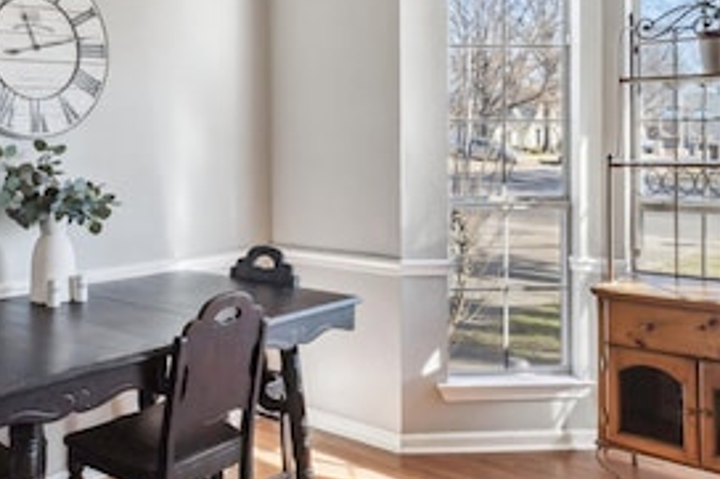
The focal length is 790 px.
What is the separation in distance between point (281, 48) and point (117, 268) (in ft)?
4.12

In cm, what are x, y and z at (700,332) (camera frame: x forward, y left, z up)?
(289, -114, -30)

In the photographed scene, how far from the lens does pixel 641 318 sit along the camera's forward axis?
9.85 ft

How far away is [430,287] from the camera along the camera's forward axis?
11.0 feet

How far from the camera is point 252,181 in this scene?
11.6ft

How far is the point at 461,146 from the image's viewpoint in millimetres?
3407

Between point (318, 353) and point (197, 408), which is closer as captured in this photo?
point (197, 408)

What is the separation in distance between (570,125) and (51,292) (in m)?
2.17

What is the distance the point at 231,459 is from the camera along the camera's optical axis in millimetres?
2254

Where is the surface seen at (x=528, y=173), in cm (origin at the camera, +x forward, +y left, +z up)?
(342, -70, 30)

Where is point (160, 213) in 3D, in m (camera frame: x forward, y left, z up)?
(3.13, 0.82, 0.11)

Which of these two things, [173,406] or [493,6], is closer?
[173,406]

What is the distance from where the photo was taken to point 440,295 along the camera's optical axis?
11.1 feet

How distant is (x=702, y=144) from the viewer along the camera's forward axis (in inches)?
126

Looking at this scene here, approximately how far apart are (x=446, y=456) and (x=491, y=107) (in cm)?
145

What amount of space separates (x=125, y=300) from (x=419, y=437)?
1419 millimetres

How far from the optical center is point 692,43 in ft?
10.4

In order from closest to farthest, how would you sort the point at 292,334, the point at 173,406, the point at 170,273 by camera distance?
the point at 173,406 < the point at 292,334 < the point at 170,273

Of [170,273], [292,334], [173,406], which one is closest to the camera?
[173,406]

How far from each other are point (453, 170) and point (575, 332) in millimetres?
843

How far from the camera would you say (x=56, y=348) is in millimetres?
2039

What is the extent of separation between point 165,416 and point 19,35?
1414mm

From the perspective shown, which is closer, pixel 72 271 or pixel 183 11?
pixel 72 271
